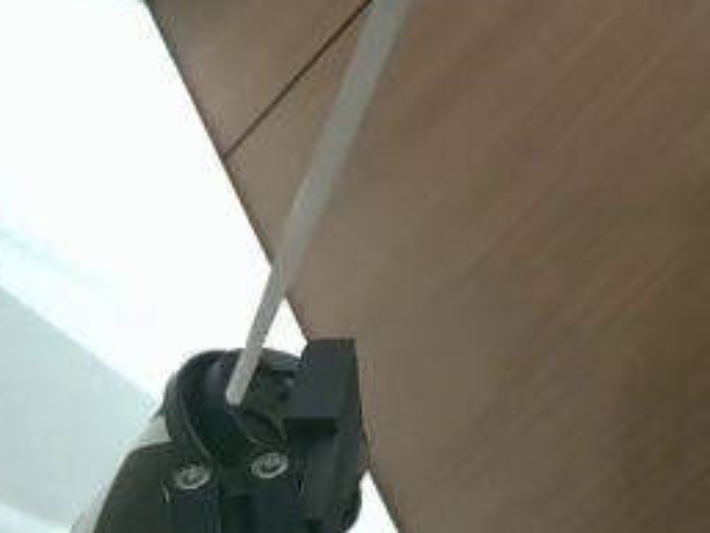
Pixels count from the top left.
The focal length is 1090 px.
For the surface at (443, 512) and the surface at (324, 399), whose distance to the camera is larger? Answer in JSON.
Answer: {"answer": "surface at (443, 512)"}
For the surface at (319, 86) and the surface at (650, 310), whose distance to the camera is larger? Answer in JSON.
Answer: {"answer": "surface at (319, 86)"}
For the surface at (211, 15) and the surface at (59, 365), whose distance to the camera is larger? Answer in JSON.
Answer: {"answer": "surface at (211, 15)"}
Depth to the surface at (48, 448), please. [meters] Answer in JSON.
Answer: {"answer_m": 0.500}
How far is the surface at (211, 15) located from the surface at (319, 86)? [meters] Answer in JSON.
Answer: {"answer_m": 0.162}
